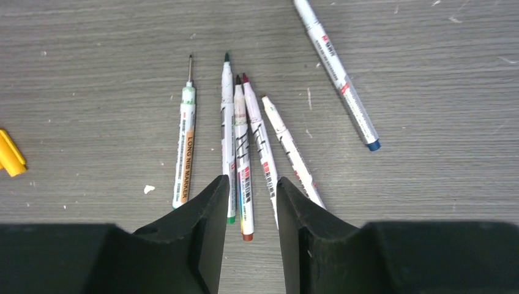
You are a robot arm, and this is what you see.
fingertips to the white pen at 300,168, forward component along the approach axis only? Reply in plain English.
Estimated 1.6 in.
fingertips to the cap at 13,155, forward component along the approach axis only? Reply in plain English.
Estimated 2.2 in.
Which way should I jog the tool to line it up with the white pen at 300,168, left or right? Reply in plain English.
Hmm, right.
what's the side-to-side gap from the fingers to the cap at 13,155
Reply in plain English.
7.8 in left or so.
